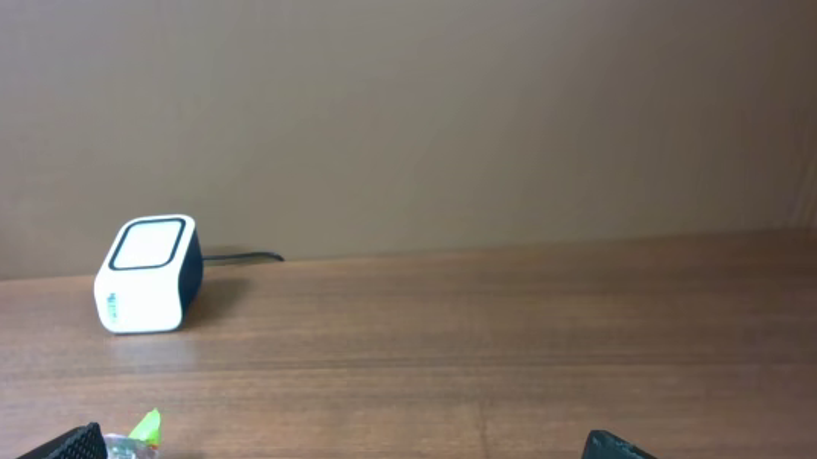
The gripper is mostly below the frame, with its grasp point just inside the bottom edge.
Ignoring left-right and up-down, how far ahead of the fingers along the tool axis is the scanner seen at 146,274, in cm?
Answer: 37.5 cm
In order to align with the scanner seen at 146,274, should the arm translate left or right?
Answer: left
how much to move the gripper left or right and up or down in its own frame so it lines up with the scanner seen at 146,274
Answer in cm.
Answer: left: 19.9 cm; down: 13.6 cm
